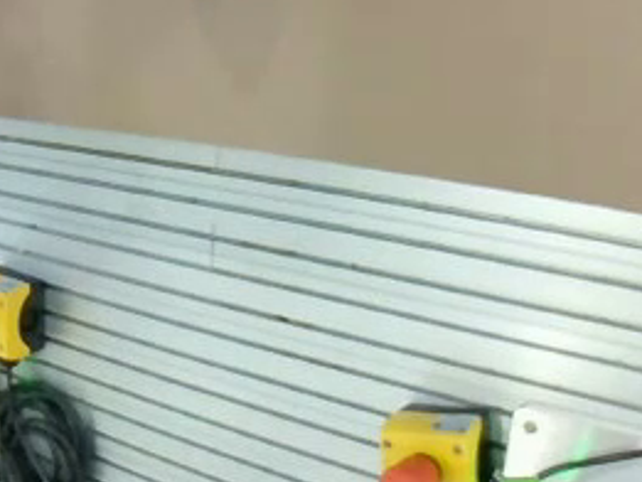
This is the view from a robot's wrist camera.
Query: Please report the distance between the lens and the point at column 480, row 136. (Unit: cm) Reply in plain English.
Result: I'd say 51.4 centimeters.
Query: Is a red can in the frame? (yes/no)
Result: no
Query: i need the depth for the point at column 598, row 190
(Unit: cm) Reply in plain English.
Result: The camera is 48.7 centimeters from the point at column 598, row 190.
